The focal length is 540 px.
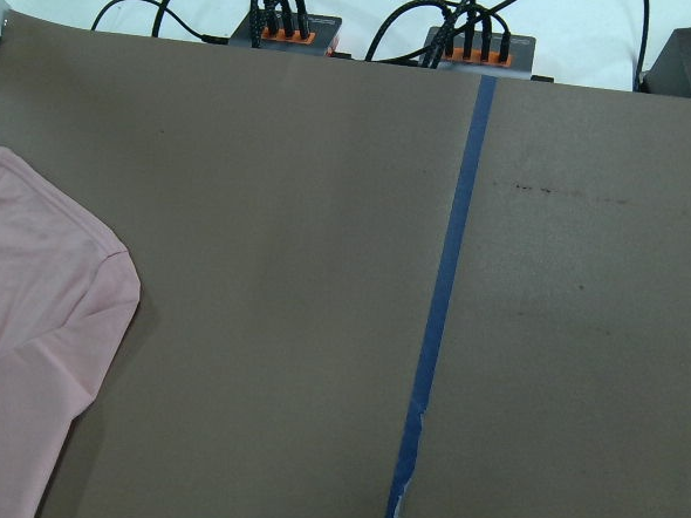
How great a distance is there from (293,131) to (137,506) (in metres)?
0.249

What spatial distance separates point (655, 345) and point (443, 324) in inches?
4.50

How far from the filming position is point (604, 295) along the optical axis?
0.308 meters

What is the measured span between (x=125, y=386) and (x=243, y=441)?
8.2cm

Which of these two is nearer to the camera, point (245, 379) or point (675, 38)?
point (245, 379)

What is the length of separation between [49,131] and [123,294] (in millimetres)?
149

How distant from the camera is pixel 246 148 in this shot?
0.371 meters

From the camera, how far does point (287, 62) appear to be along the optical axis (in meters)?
0.390

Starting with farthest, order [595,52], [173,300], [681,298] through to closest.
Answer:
1. [595,52]
2. [173,300]
3. [681,298]

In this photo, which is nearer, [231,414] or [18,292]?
[231,414]

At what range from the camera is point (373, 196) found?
347 millimetres

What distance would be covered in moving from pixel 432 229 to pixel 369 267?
0.046m

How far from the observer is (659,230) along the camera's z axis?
0.316m

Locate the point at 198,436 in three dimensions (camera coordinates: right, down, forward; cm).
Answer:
(-8.5, 10.2, 31.1)

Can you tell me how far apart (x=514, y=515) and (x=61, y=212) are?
1.114ft

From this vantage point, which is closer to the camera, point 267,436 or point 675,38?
point 267,436

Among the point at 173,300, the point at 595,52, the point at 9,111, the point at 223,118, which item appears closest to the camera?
the point at 173,300

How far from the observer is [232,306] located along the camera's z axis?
13.18 inches

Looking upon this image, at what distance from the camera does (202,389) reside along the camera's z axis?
0.320 metres

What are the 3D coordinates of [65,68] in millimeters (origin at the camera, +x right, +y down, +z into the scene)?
(-216, -147, 416)

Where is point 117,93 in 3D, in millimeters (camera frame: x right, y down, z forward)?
(-169, -123, 401)

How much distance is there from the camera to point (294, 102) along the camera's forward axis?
0.378 meters

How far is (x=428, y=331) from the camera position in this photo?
314mm
